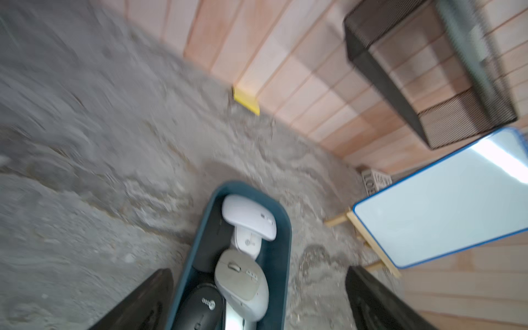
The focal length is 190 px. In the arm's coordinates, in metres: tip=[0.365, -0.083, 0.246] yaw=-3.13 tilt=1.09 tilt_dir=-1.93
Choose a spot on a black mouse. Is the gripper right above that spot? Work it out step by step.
Black mouse: at (198, 315)
Spot straight below the gripper: (167, 277)
Error right in the picture: about 0.044 m
Error up in the picture: about -0.042 m
Picture right, in the arm's axes = (cos(yaw), sin(yaw)) = (cos(-3.13), sin(-3.13)) = (-1.000, -0.012)
Picture up, in the arm's axes = (-sin(yaw), cos(yaw)) = (0.012, -1.000)
Move = error right * picture right + error up * picture up = 0.044 * (-1.000, -0.012) + (-0.042) * (0.012, -1.000) = (-0.045, 0.041) m
New position = tip + move = (0.365, -0.083) + (-0.045, 0.041) = (0.320, -0.042) m
Length of the move = sqrt((-0.045)^2 + 0.041^2) = 0.061 m
Lined up (within 0.02 m)? 0.061 >= 0.02, so no
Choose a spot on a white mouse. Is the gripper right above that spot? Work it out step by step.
White mouse: at (244, 213)
Spot straight below the gripper: (167, 277)
Error right in the picture: about 0.093 m
Error up in the picture: about 0.088 m
Picture right, in the arm's axes = (cos(yaw), sin(yaw)) = (cos(-3.13), sin(-3.13)) = (-1.000, -0.012)
Picture up, in the arm's axes = (-sin(yaw), cos(yaw)) = (0.012, -1.000)
Move = error right * picture right + error up * picture up = 0.093 * (-1.000, -0.012) + 0.088 * (0.012, -1.000) = (-0.092, -0.089) m
New position = tip + move = (0.365, -0.083) + (-0.092, -0.089) = (0.273, -0.172) m
Length of the move = sqrt((-0.092)^2 + (-0.089)^2) = 0.128 m
Lined up (within 0.02 m)? 0.128 >= 0.02, so no
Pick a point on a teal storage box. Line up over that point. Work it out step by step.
Teal storage box: at (274, 257)
Spot straight below the gripper: (167, 277)
Error right in the picture: about 0.170 m
Error up in the picture: about 0.030 m
Picture right, in the arm's axes = (cos(yaw), sin(yaw)) = (cos(-3.13), sin(-3.13)) = (-1.000, -0.012)
Picture up, in the arm's axes = (-sin(yaw), cos(yaw)) = (0.012, -1.000)
Move = error right * picture right + error up * picture up = 0.170 * (-1.000, -0.012) + 0.030 * (0.012, -1.000) = (-0.170, -0.032) m
New position = tip + move = (0.365, -0.083) + (-0.170, -0.032) = (0.195, -0.115) m
Length of the move = sqrt((-0.170)^2 + (-0.032)^2) = 0.173 m
Lined up before the move (within 0.02 m)? 0.173 >= 0.02, so no
